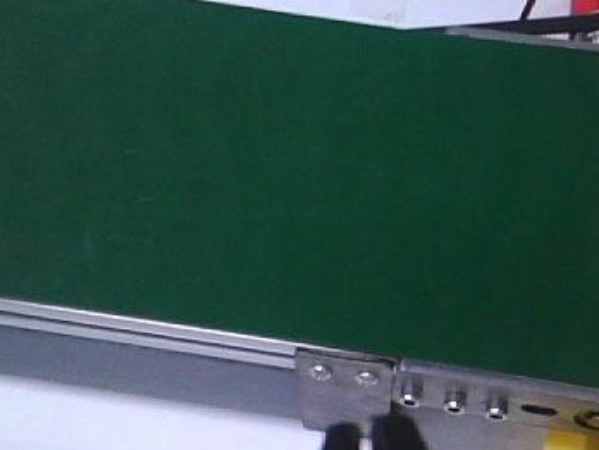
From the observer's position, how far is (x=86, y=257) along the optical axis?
0.296 m

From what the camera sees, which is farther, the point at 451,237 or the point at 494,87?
the point at 494,87

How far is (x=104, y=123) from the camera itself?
1.078 ft

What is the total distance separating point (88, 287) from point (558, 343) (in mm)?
157

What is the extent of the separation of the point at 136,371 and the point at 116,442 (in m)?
0.030

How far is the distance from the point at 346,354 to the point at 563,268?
3.22 inches

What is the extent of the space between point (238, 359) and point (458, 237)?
0.088 metres

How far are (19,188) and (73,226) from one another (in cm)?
2.6

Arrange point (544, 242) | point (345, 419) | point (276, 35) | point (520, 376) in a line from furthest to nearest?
point (276, 35)
point (345, 419)
point (544, 242)
point (520, 376)

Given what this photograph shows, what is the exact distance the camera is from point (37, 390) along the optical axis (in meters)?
0.346

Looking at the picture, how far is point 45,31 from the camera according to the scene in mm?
355

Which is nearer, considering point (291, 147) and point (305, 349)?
point (305, 349)

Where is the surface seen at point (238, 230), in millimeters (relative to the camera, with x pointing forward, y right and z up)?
(300, -21, -2)

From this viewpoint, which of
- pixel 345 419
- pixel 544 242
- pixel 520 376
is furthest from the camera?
pixel 345 419

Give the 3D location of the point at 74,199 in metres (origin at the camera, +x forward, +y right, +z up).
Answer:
(0.310, -0.079, 0.009)

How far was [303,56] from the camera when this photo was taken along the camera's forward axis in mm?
345

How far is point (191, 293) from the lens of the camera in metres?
0.287

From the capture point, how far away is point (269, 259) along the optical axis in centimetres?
29.4

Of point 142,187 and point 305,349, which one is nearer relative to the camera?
point 305,349

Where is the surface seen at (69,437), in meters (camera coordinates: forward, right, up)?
(0.335, -0.089, -0.082)

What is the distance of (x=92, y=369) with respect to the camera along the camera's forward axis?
0.351m

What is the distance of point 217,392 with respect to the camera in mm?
343
